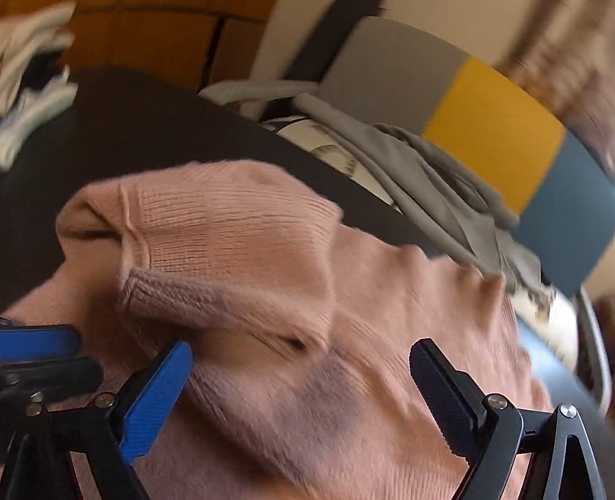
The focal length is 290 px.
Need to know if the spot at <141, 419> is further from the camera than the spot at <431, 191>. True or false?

false

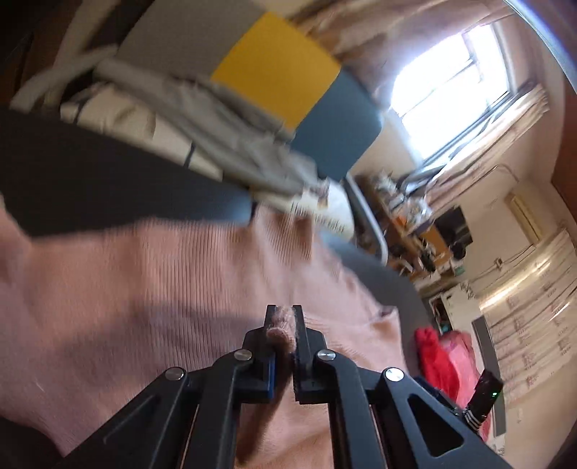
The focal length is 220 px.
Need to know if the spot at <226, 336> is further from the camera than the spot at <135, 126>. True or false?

false

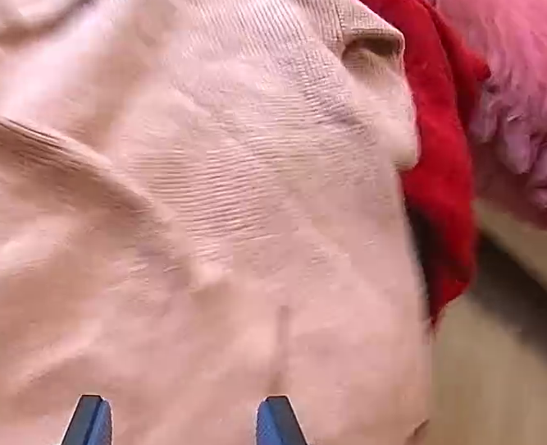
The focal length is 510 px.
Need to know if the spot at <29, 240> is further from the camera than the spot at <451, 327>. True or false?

false

